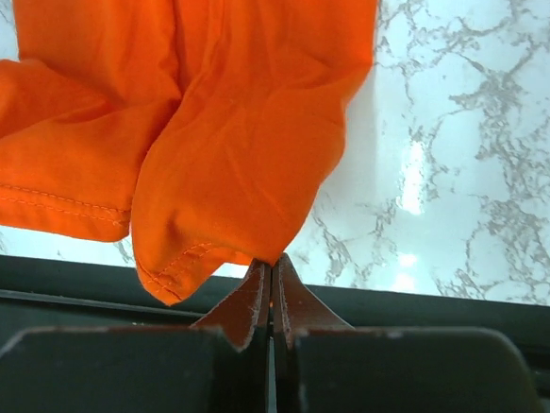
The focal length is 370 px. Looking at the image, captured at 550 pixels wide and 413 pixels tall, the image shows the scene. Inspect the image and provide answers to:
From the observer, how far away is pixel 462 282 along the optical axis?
0.694 feet

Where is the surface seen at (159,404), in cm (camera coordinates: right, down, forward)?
(-0.9, 1.6, 3.0)

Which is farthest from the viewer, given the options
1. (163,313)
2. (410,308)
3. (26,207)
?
(163,313)

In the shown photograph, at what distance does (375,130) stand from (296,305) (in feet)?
0.466

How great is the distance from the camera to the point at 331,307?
0.232 m

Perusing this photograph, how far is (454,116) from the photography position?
19.6 centimetres

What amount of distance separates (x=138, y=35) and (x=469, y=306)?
251 millimetres

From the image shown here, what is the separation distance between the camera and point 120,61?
217 millimetres

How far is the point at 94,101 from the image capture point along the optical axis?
0.213 metres

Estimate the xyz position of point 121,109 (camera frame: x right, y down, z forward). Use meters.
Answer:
(-0.090, -0.057, 0.216)

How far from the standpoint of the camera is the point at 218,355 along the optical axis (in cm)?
3.6

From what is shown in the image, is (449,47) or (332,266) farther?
(332,266)

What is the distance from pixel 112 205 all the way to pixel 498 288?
21.3 cm

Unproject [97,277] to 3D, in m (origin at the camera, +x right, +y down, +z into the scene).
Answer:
(-0.127, 0.051, 0.264)

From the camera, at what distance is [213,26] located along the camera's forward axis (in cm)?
20.1

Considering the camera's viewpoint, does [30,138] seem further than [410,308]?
No

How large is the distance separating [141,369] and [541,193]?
0.738 ft

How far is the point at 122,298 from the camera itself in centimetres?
26.2

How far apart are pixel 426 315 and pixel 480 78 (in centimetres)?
13.6

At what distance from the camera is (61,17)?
0.738ft

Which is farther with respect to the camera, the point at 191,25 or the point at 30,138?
the point at 191,25

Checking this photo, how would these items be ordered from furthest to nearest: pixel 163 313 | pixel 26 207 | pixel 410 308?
pixel 163 313 > pixel 410 308 > pixel 26 207

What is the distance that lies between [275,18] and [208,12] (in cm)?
4.1
